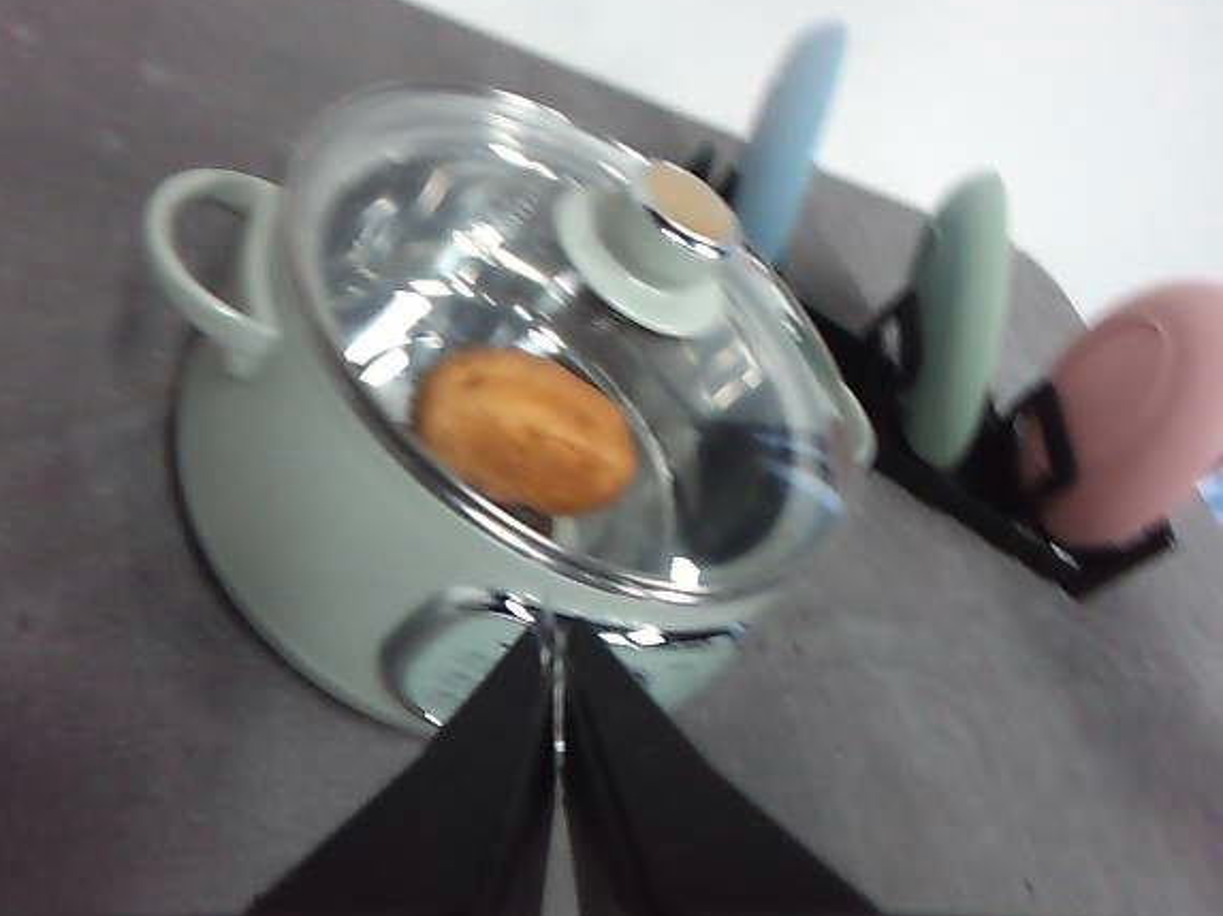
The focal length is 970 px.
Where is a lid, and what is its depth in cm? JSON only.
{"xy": [613, 244], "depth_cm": 32.8}
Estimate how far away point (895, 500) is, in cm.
66.9
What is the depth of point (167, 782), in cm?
32.2
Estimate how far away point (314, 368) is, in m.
0.285
